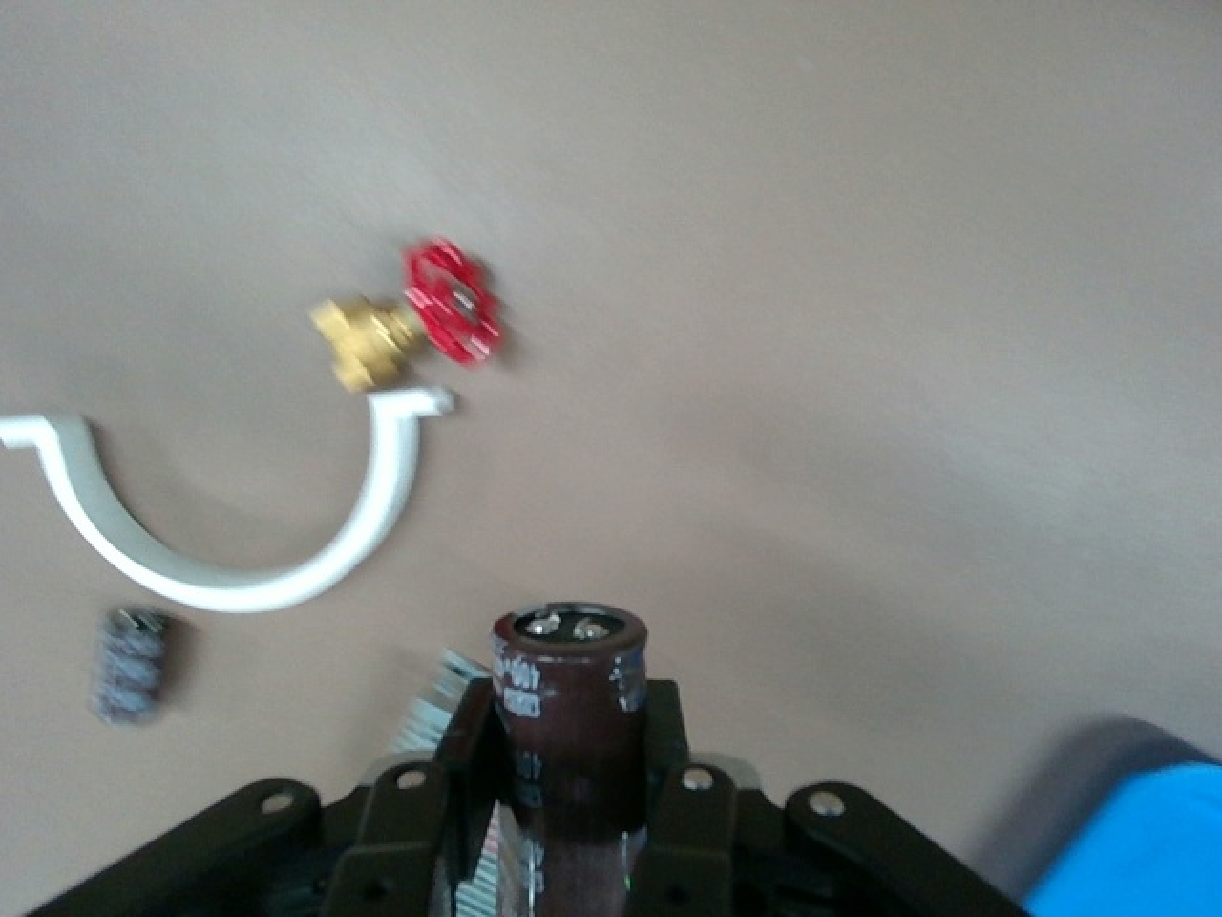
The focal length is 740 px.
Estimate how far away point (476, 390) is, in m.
0.334
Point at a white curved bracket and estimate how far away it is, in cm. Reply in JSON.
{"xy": [62, 438], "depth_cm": 32.8}
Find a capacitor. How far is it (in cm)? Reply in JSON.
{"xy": [566, 658], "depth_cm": 12.7}
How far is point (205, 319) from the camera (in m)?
0.333
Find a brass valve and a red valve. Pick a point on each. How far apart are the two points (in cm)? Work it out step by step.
Brass valve: at (371, 335), depth: about 30.5 cm
Red valve: at (451, 300), depth: about 29.1 cm
Gap in the image plane: about 3.8 cm
Depth gap = 30.5 - 29.1 = 1.4 cm
Total distance = sqrt(gap in the image plane^2 + depth gap^2) = sqrt(3.8^2 + 1.4^2) = 4.0 cm
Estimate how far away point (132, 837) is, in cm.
38.7
